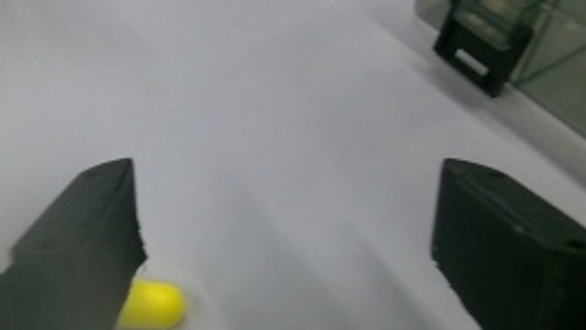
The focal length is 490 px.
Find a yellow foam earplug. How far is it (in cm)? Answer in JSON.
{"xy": [152, 311], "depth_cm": 11.8}
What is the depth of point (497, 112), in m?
0.152
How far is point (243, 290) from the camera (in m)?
0.127
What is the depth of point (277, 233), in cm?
13.6
